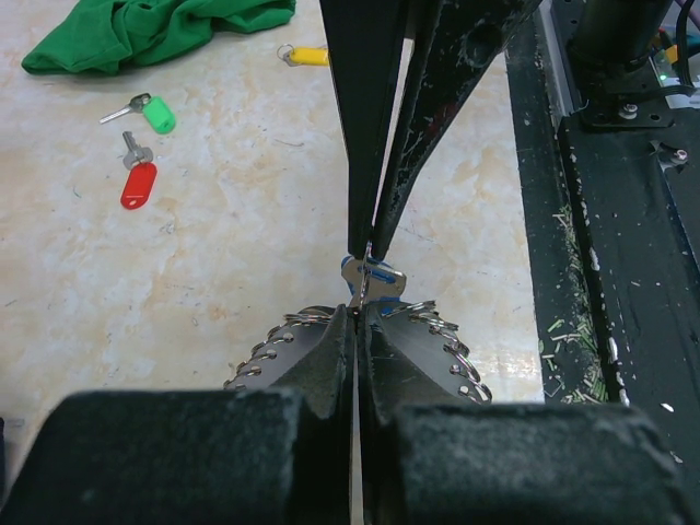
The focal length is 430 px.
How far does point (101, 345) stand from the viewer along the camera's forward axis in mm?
278

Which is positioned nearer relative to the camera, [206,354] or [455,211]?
[206,354]

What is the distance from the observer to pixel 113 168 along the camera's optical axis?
366 mm

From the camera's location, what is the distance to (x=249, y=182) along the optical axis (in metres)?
0.347

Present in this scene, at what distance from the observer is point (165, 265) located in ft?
1.013

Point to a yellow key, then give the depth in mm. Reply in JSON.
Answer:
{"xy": [310, 55], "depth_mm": 428}

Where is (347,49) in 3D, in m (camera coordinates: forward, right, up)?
(0.097, -0.002, 0.049)

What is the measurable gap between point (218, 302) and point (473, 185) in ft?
0.678

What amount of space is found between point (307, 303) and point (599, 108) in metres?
0.284

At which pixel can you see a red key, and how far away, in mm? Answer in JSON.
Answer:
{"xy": [137, 185], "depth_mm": 352}

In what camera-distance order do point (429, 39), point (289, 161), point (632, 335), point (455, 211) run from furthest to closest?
1. point (289, 161)
2. point (455, 211)
3. point (632, 335)
4. point (429, 39)

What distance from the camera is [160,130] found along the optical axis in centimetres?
38.5

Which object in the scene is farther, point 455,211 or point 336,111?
point 336,111

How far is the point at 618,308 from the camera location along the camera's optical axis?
0.871ft

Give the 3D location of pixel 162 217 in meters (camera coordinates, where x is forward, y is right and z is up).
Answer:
(0.333, -0.151, 0.036)

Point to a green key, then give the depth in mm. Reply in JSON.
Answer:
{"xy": [160, 114], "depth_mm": 389}

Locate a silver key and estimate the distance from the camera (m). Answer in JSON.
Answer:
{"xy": [372, 282], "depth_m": 0.155}

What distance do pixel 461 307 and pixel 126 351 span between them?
218 millimetres

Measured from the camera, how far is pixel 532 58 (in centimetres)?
43.2

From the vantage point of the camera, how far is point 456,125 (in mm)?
365
